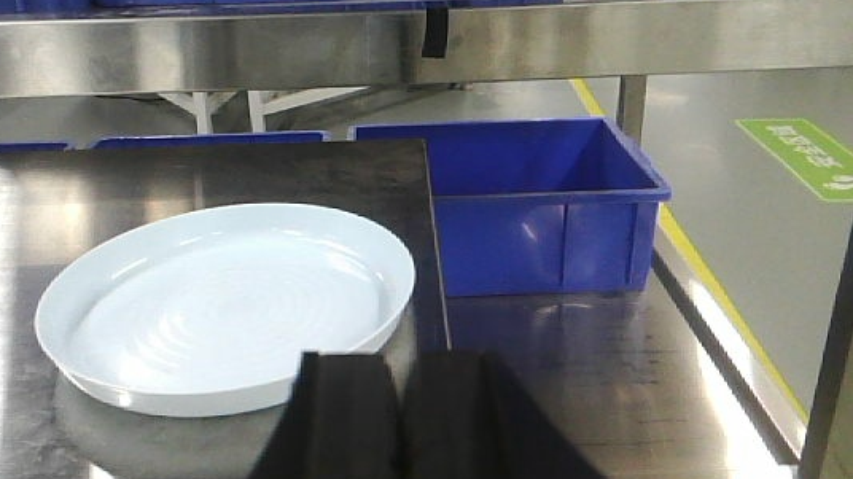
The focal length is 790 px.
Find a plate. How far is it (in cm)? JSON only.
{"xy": [190, 315], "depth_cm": 40.0}
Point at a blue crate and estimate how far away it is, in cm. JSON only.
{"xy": [546, 204], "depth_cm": 109.0}
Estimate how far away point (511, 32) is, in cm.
59.3
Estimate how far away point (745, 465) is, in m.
0.829
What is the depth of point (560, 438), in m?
0.094
